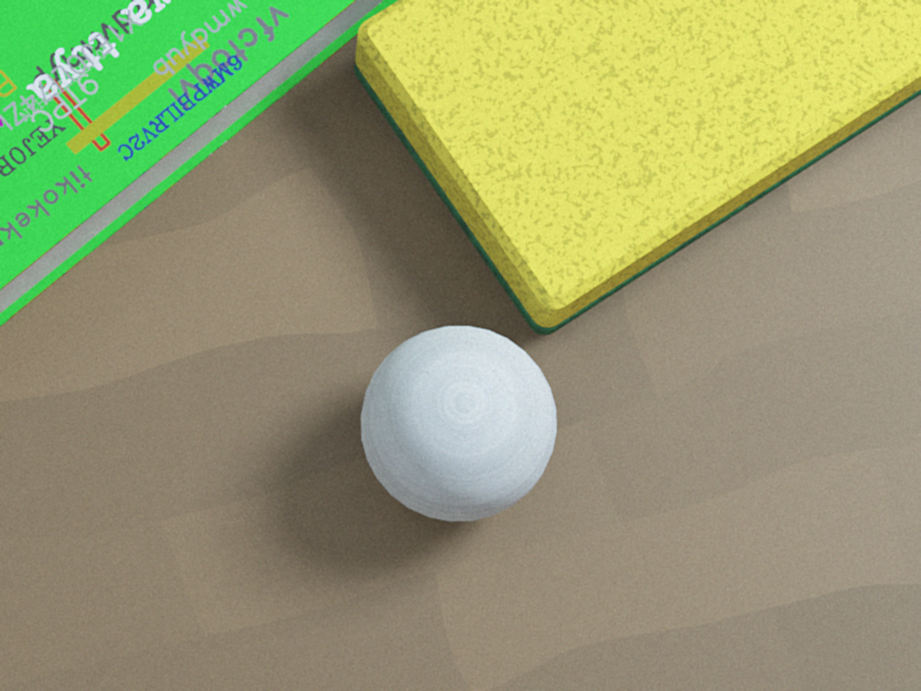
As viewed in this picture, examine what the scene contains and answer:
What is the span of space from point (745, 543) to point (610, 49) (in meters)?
0.107

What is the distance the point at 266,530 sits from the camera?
2.258ft

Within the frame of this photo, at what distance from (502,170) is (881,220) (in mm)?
87

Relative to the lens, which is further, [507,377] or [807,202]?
[807,202]

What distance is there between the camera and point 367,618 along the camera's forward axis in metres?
0.685

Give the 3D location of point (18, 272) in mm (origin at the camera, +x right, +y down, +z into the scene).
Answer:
(-89, -15, 671)

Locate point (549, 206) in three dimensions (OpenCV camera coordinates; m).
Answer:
(0.018, -0.028, 0.682)

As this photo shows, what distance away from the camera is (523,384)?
66.3cm

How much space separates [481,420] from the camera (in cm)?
65.6

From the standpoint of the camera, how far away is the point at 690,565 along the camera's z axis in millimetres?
692

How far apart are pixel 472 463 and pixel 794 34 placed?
117 millimetres

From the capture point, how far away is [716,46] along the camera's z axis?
0.693 meters

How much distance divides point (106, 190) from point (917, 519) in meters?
0.183

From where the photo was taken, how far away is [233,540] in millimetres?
687

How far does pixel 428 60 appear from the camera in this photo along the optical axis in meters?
0.688

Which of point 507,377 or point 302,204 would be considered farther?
point 302,204
